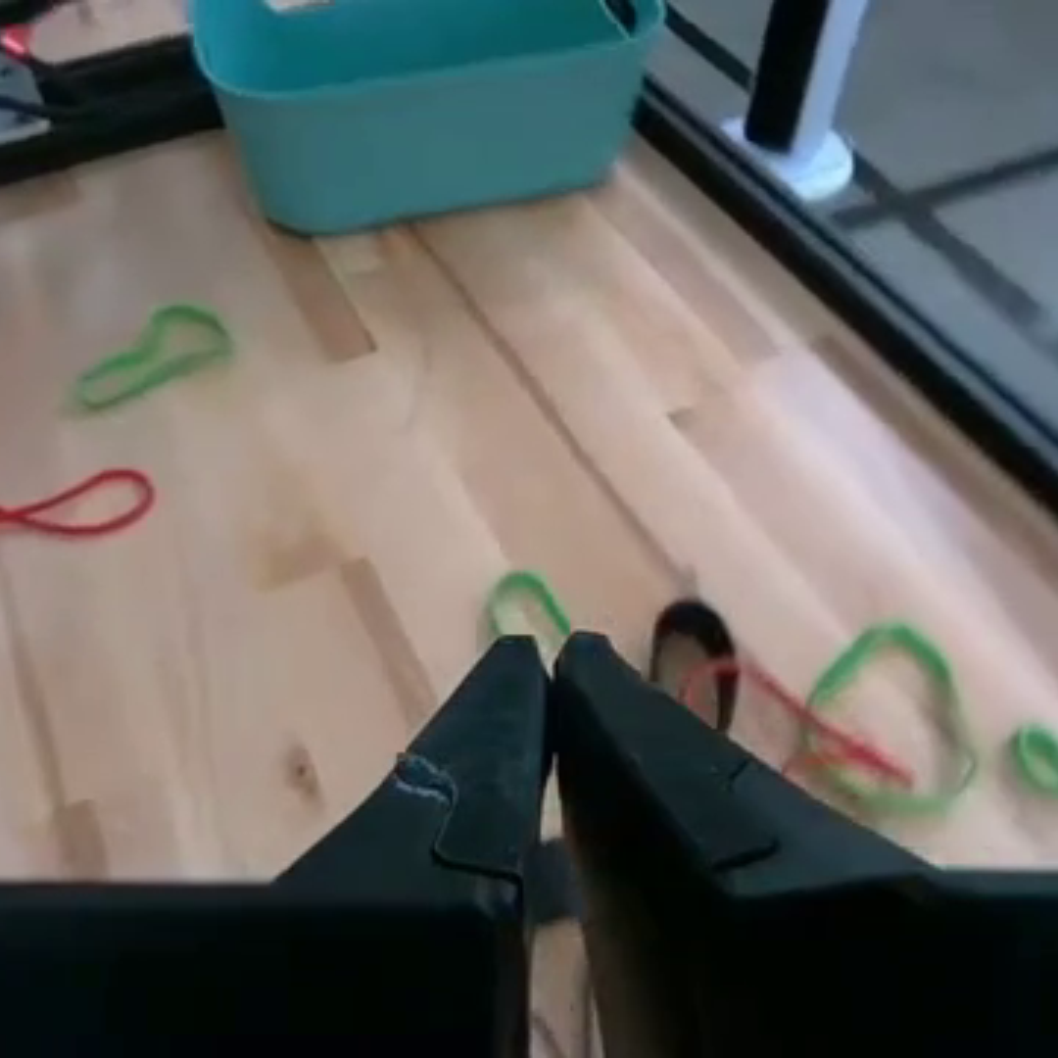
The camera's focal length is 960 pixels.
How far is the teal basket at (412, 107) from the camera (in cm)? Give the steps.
Actual span ≈ 17.7 cm
Opposite edges: (224, 117), (627, 117)
Apparent span = 627 - 224 = 403 px
Distance = focal length × actual span / apparent span = 960 × 17.7 / 403 = 42.2 cm
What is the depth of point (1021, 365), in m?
1.524
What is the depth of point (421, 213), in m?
0.447
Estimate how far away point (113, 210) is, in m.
0.466
